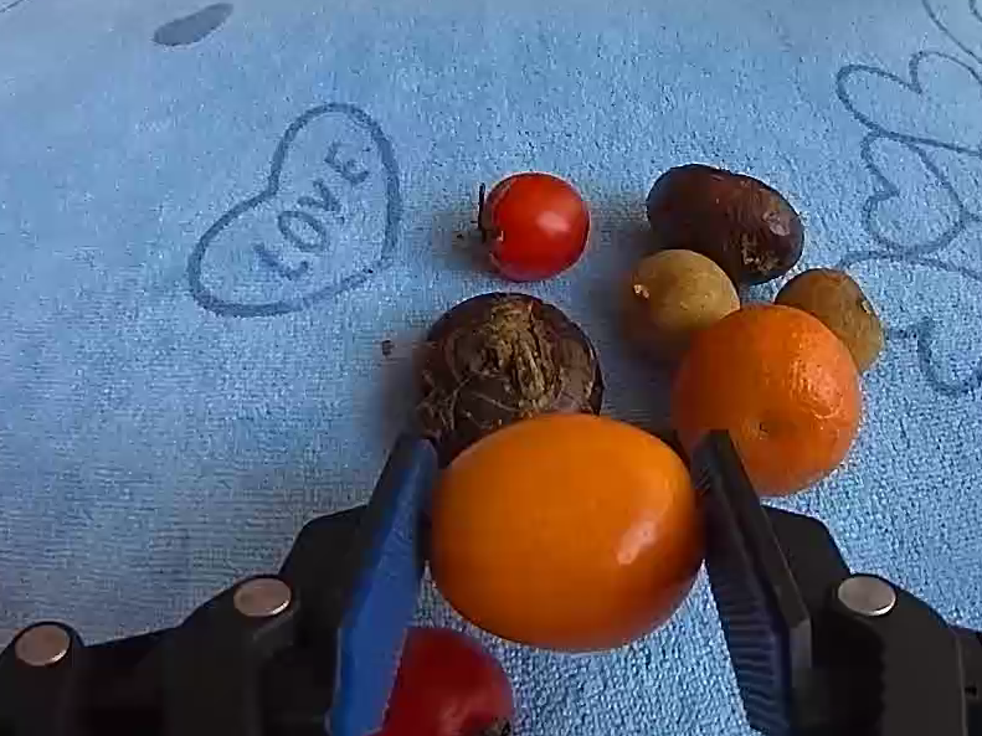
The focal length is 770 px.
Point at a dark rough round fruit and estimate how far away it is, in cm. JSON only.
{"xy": [505, 358], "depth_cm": 14.9}
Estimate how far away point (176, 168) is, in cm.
21.4
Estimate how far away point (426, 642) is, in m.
0.114
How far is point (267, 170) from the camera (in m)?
0.216
